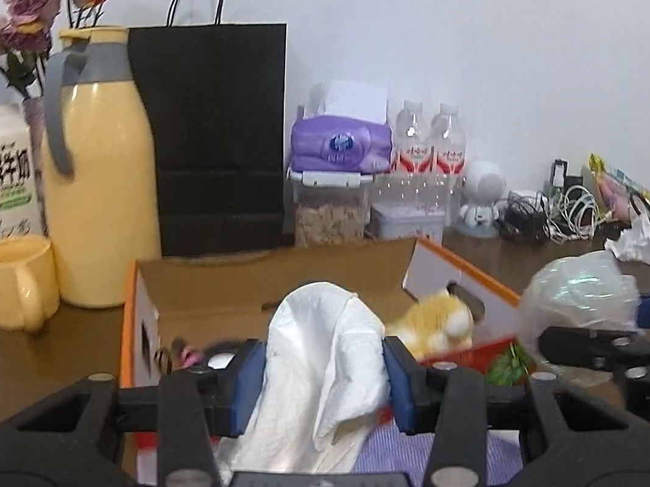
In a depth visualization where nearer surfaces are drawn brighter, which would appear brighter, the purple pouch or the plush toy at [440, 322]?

The plush toy

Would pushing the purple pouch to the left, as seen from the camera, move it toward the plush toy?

No

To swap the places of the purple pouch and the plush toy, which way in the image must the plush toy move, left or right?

Left

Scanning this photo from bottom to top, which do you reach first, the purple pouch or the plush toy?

The plush toy

